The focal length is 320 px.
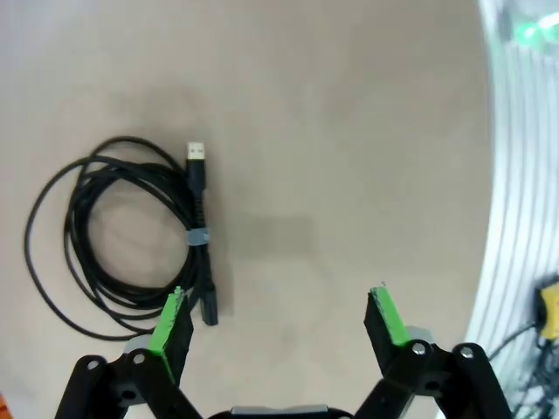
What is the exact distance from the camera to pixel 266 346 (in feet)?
0.82

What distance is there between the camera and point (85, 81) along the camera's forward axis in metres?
0.22

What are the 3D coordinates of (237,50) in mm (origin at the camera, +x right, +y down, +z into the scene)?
(-30, -124, 215)

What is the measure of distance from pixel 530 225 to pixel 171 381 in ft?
1.65

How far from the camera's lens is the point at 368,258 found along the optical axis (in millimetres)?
234

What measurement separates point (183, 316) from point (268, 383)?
16.8 centimetres

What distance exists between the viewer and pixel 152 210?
0.24m

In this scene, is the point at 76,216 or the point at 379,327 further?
the point at 76,216

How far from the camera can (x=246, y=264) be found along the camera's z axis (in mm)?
239

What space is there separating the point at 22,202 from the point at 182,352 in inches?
9.99

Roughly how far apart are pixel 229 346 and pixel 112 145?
0.19m

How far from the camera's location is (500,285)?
1.262ft

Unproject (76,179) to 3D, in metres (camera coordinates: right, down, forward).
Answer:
(-0.173, -0.032, 0.235)

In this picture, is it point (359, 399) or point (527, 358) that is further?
point (527, 358)

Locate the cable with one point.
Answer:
(113,236)

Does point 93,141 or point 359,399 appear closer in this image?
point 93,141

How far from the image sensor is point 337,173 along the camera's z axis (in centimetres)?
22.6

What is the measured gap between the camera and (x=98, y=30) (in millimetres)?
214
